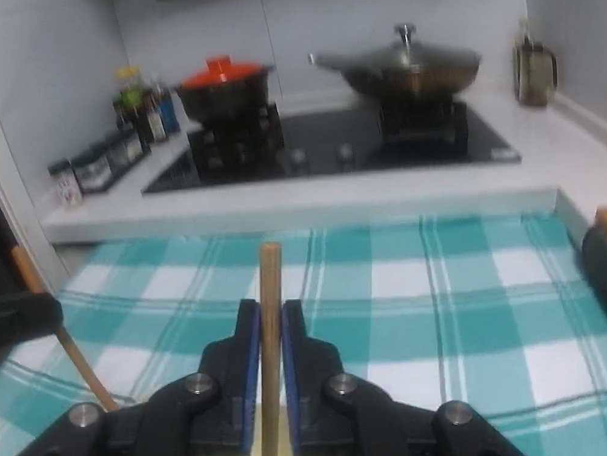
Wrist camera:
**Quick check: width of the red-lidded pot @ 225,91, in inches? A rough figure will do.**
8 in

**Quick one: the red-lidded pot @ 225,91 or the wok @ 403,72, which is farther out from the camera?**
the red-lidded pot

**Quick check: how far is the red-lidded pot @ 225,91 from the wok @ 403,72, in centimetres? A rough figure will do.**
37 cm

